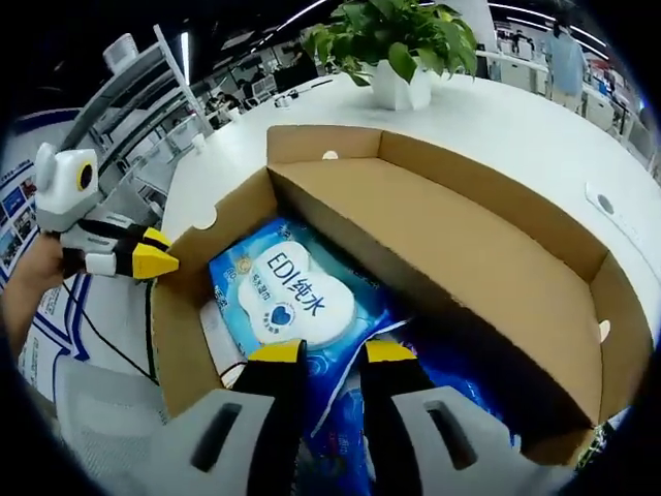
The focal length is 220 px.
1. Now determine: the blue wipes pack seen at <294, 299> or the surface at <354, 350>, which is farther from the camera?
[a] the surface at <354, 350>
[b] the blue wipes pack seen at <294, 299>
b
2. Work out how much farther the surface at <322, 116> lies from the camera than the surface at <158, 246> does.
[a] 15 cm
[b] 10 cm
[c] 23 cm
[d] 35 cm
d
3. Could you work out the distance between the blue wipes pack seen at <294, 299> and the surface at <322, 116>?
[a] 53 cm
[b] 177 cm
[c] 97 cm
a
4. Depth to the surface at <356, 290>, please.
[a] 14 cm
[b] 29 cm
a
